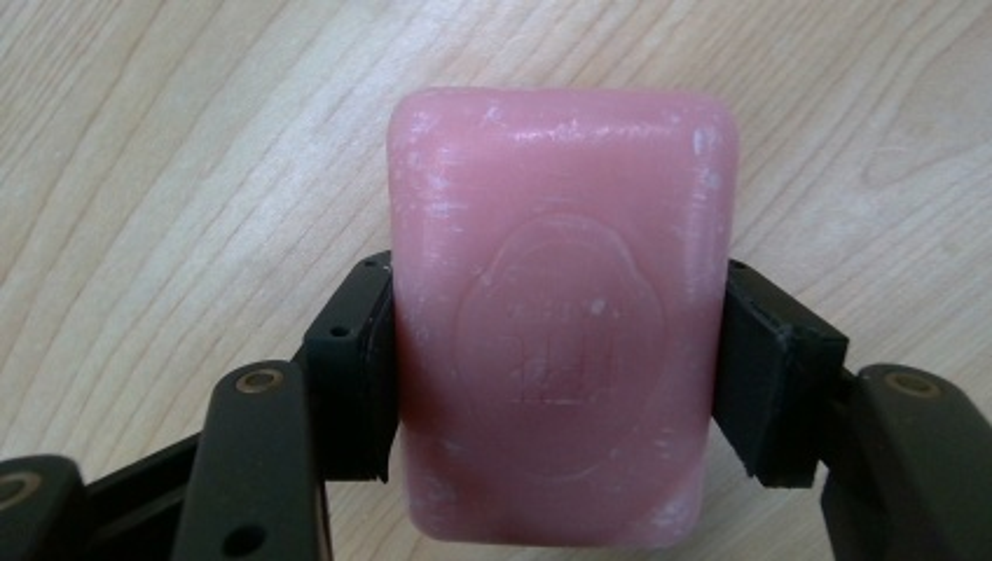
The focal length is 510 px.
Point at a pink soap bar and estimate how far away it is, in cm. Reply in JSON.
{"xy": [562, 188], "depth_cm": 6.3}
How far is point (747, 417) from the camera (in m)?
0.07
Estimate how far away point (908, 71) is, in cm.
9.7
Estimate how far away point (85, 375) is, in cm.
12.0
